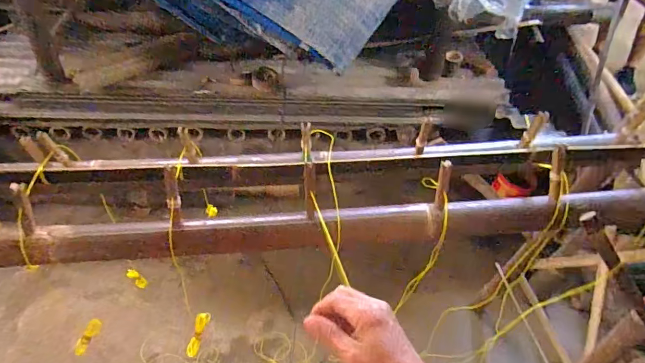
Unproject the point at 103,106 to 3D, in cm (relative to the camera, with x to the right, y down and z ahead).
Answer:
(-84.4, -29.0, 152.4)

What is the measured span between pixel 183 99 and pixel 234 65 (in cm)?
25.7

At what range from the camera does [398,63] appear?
147.3cm

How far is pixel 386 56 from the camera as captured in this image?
146.7 cm

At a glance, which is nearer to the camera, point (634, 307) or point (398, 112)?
point (634, 307)

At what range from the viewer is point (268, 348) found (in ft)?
4.249

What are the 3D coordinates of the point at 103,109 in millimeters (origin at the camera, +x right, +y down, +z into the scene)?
(-848, -279, 1531)

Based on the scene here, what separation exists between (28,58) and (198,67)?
601 mm

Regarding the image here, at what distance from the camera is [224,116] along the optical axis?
1528 millimetres

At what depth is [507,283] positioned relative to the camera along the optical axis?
3.902 ft

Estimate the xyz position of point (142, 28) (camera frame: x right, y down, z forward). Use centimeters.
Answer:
(-64.4, -54.9, 141.5)

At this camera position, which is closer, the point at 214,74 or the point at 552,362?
the point at 552,362

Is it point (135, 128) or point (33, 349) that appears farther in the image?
point (135, 128)

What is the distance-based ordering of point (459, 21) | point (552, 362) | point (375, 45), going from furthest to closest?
point (375, 45) > point (459, 21) > point (552, 362)

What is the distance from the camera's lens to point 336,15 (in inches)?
46.78

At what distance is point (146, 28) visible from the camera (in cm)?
141.3

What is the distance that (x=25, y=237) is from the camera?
504mm

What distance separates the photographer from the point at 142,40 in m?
1.441

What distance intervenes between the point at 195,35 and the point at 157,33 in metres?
0.149

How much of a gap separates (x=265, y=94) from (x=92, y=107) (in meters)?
0.683

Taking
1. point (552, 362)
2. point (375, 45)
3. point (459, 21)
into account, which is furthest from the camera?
point (375, 45)

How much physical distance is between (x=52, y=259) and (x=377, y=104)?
1.228 m

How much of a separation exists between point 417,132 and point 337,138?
0.988 ft
